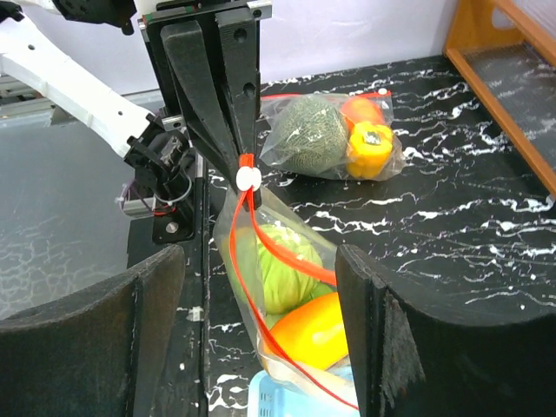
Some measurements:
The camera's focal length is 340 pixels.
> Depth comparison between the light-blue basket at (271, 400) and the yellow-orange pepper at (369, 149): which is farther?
The yellow-orange pepper, I'd say.
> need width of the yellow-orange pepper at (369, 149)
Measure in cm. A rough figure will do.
6cm
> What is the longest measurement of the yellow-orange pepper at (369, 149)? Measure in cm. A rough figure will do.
My estimate is 8cm.
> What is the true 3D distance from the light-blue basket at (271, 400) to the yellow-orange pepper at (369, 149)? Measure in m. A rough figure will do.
Around 0.35m.
